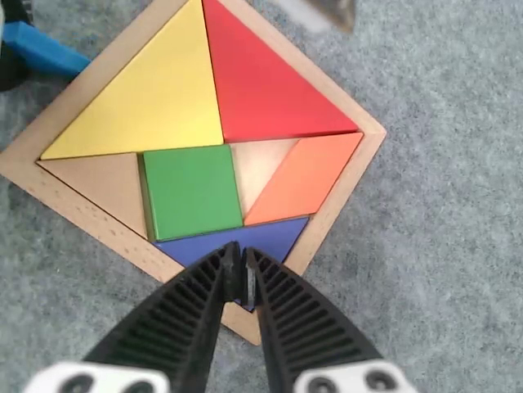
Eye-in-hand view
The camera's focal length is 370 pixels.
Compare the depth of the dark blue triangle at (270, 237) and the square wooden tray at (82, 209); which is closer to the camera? square wooden tray
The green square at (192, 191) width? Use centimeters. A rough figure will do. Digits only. 4
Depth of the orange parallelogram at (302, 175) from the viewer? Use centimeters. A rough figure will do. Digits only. 17
